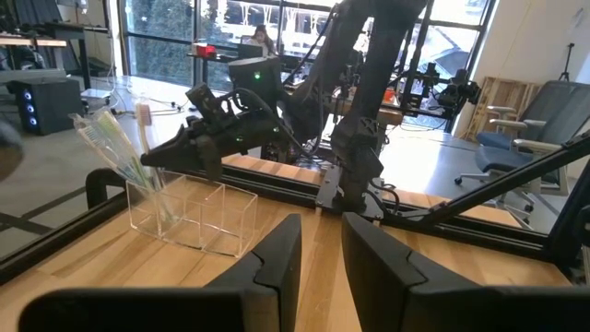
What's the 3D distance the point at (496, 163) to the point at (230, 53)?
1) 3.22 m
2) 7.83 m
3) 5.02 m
1
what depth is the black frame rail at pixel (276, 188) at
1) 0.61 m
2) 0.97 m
1
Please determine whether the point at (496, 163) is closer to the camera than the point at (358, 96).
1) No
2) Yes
1
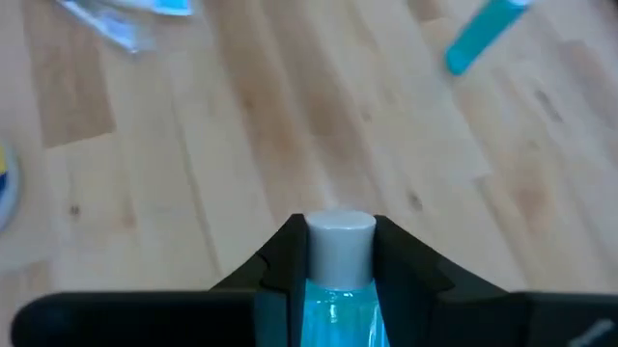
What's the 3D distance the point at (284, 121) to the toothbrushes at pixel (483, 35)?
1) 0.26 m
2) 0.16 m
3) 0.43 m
2
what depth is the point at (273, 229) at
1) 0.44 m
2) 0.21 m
2
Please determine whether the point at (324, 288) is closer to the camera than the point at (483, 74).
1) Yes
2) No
1
